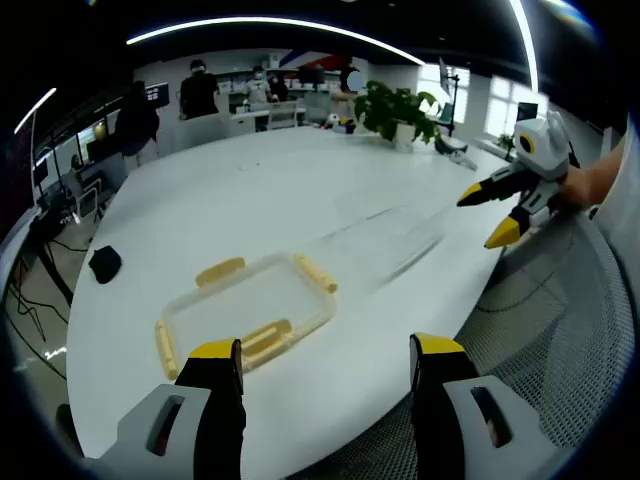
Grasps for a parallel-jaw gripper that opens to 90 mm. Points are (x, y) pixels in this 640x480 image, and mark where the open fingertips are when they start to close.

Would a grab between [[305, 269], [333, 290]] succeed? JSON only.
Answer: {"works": false, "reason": "finger_hits_object"}

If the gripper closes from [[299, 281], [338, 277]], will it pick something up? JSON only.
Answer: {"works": false, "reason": "slips"}

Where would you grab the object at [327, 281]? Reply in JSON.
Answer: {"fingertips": [[300, 283], [324, 267]]}

